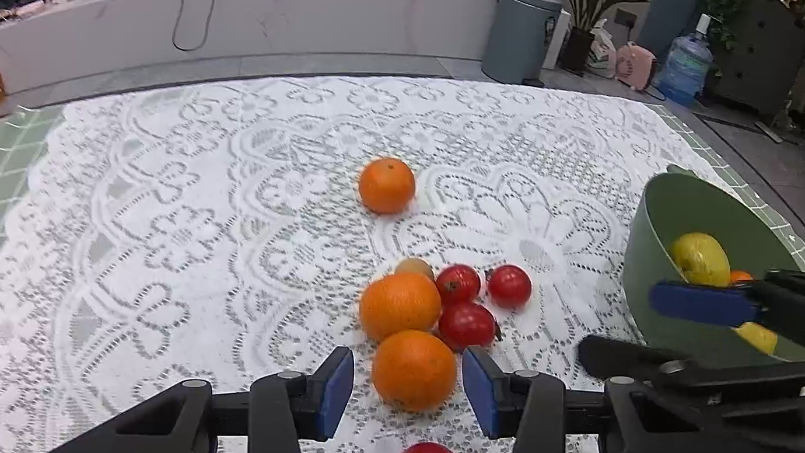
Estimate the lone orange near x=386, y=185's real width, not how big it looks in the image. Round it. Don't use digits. four centimetres
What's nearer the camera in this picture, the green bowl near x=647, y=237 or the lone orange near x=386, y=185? the green bowl
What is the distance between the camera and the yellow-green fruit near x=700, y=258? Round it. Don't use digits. twenty-nine centimetres
